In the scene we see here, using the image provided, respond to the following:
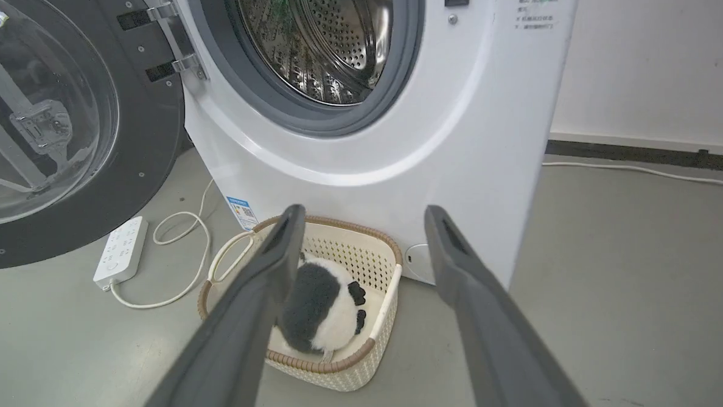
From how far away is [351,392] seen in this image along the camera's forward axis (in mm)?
465

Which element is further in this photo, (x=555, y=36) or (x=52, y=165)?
(x=52, y=165)

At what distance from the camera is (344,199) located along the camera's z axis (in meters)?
0.502

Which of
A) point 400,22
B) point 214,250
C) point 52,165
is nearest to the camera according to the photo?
point 400,22

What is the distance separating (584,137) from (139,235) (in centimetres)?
123.3

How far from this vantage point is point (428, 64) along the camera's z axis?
13.51 inches

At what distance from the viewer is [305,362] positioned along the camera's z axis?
0.373m

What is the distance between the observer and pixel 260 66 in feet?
1.658

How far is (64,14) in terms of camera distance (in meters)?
0.353

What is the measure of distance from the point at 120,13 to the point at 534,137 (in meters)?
0.539

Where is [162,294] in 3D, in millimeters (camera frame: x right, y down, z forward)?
(-463, 210, 678)

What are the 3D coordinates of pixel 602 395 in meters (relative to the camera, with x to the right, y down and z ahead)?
(0.346, 0.276, 0.403)

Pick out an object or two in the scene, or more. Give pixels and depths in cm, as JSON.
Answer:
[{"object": "washing machine door", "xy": [151, 163], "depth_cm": 48.7}, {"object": "white power strip", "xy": [121, 251], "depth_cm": 78.7}]

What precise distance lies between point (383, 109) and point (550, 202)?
530 mm

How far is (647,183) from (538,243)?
0.336 m

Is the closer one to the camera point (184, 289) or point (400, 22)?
point (400, 22)

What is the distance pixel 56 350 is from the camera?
598 mm

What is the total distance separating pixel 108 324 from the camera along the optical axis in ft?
2.080
